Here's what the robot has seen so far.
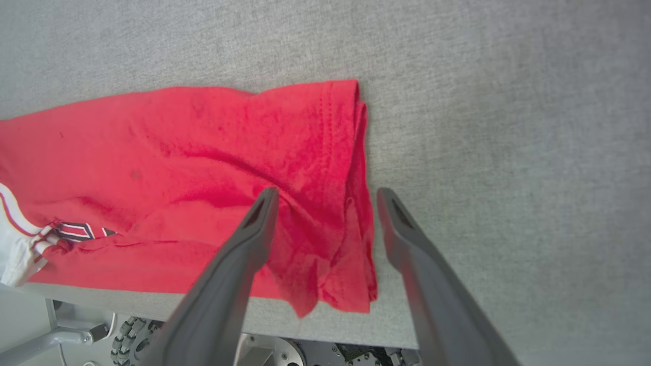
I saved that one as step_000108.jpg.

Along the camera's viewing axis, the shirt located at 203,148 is 15 centimetres out.
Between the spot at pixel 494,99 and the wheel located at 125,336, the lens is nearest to the spot at pixel 494,99.
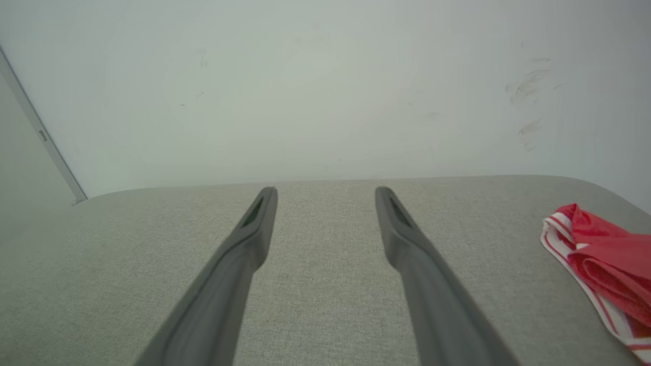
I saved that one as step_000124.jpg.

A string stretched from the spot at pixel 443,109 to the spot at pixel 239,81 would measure 50 centimetres.
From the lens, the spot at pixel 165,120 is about 72 centimetres away.
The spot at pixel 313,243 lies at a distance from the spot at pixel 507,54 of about 54 centimetres.
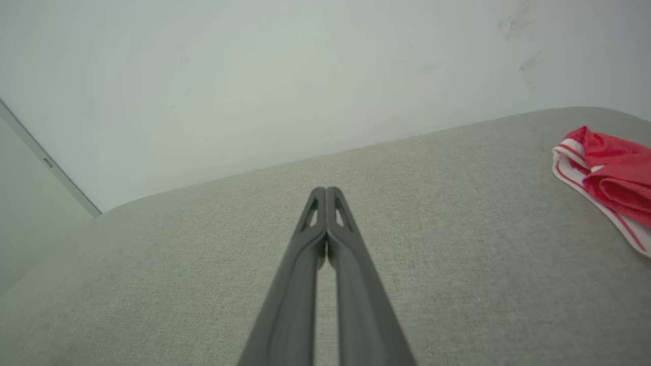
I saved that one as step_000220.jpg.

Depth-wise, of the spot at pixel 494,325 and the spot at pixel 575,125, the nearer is the spot at pixel 494,325.
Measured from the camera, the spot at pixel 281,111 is 64 centimetres away.
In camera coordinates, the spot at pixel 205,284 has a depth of 27 centimetres.
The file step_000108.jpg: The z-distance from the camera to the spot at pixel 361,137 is 13 centimetres.
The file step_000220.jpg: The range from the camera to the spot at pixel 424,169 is 33 centimetres.
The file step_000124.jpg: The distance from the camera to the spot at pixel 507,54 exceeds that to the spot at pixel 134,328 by 26 centimetres.
